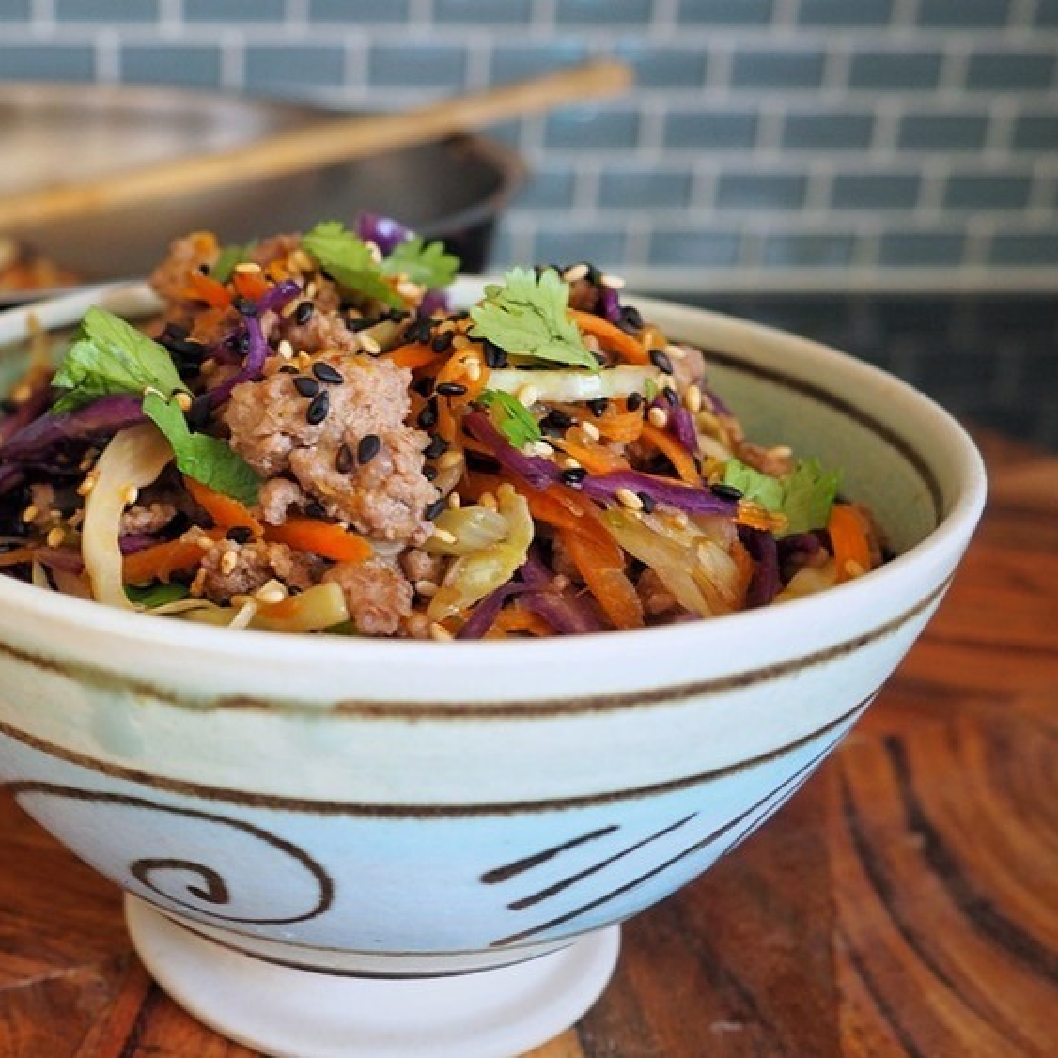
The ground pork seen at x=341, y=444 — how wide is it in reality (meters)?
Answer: Just about 0.027 m.
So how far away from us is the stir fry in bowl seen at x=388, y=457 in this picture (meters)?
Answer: 0.338 m from the camera.
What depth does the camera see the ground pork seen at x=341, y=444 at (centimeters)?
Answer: Approximately 33.7 cm.
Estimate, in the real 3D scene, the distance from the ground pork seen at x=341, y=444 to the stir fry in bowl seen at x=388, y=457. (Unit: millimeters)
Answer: Roughly 7 mm in a straight line.
